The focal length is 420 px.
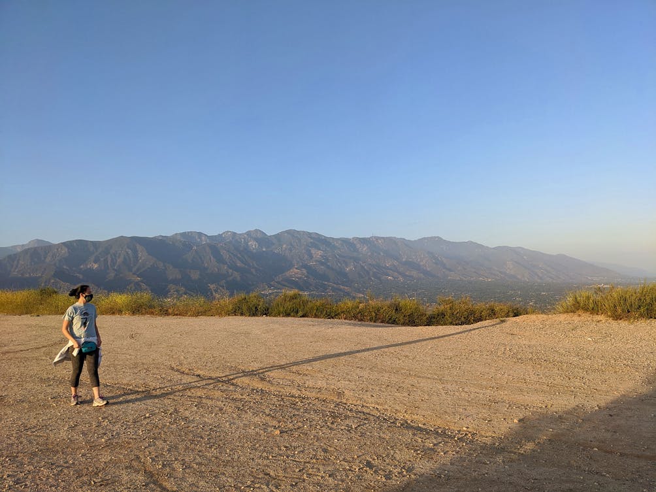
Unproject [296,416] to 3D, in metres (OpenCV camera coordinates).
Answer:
(-0.47, 2.52, 6.16)

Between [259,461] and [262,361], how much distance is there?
5212mm

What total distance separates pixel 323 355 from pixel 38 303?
67.3 ft

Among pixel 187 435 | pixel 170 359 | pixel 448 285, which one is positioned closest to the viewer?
pixel 187 435

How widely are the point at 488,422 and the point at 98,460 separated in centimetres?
498

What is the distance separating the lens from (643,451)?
15.9 feet

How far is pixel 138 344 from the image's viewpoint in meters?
12.3

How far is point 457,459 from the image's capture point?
4719 mm

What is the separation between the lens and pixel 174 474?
443cm

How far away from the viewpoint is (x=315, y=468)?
452 cm

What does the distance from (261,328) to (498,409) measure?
31.8 feet

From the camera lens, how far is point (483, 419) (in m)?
5.94

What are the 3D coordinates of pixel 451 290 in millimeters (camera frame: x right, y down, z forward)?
(17236, 6185, 58094)

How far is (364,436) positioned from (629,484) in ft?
9.23

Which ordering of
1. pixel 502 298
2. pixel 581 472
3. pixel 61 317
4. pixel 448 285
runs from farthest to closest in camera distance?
pixel 448 285 > pixel 502 298 > pixel 61 317 > pixel 581 472

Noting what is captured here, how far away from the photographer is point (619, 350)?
9750mm

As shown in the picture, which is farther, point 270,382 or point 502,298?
point 502,298

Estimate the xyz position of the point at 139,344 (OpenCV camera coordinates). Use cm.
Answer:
(-560, 291, 1239)

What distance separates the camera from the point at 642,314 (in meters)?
12.3

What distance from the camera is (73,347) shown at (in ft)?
23.1

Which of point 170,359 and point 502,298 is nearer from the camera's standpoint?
point 170,359

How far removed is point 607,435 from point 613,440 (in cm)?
14

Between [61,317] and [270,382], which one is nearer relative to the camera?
[270,382]
